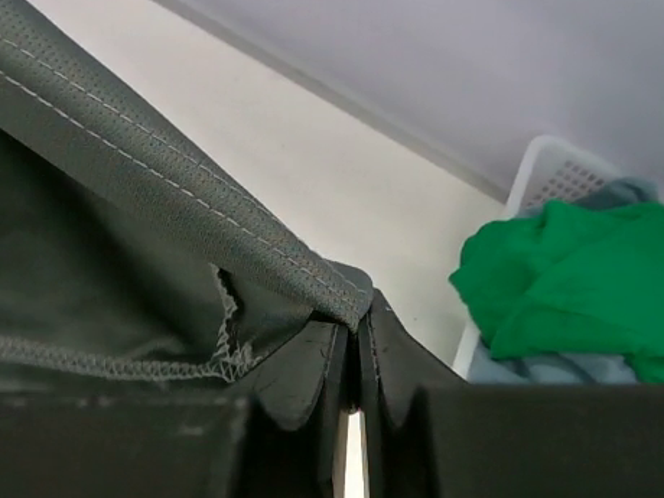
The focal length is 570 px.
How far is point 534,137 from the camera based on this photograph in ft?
1.97

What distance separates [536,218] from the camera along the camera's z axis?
0.46 meters

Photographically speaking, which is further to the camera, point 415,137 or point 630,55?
point 415,137

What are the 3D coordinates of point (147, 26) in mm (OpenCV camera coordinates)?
(-214, -258, 653)

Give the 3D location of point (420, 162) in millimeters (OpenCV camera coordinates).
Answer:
(107, -104, 678)

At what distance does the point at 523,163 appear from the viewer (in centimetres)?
58.0

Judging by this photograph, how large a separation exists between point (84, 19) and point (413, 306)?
48.4cm

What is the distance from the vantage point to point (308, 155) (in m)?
0.64

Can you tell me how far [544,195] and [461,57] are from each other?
179 millimetres

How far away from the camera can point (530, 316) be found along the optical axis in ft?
1.36

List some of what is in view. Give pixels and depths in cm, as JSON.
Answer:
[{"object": "bright green t-shirt", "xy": [589, 286], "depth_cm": 40.9}, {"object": "dusty light blue t-shirt", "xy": [546, 370], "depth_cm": 41.7}]

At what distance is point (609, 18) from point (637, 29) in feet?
0.09

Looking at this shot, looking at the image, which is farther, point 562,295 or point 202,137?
point 202,137

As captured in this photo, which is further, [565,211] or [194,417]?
[565,211]

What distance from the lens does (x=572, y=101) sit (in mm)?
577

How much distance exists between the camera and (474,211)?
0.67 meters

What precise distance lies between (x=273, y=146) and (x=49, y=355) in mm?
485

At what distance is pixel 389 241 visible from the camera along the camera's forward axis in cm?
61.4
